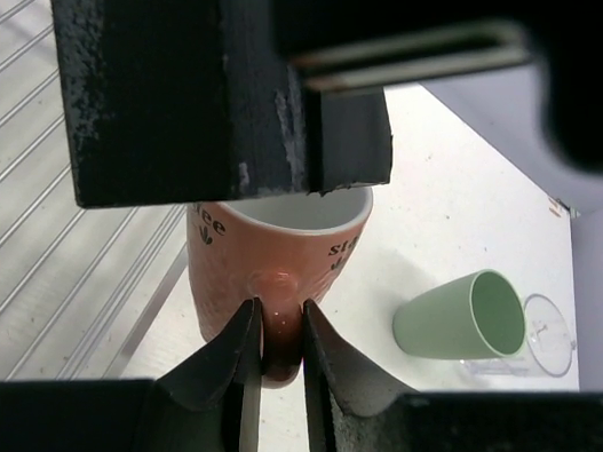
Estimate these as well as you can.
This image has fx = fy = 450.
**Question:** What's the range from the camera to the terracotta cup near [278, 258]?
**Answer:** 146mm

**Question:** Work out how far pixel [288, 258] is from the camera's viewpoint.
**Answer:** 146mm

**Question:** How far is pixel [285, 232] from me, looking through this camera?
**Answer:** 140mm

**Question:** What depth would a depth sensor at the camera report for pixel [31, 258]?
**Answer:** 296mm

